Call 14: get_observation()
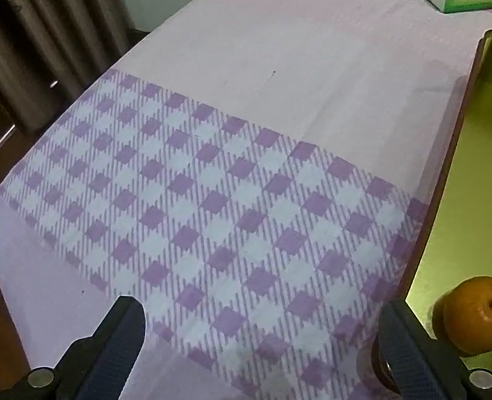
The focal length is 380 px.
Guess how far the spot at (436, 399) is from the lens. 2.7 in.
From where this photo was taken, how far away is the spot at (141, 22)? 38.0 in.
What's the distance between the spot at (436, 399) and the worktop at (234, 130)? 7.7 in.
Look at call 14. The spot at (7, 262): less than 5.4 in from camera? No.
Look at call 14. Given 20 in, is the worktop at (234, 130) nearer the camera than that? Yes.
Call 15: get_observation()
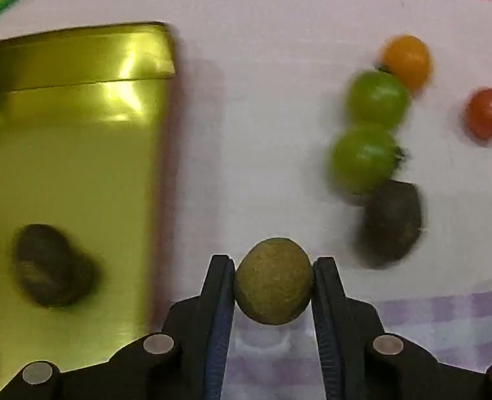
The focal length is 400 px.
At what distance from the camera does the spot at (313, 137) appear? 8.5 in.
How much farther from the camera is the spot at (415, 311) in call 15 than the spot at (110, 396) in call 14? 3.7 in.
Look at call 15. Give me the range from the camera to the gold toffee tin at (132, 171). 8.3 in.
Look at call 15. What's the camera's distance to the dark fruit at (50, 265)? 6.5 in.
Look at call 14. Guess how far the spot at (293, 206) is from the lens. 8.0 in.
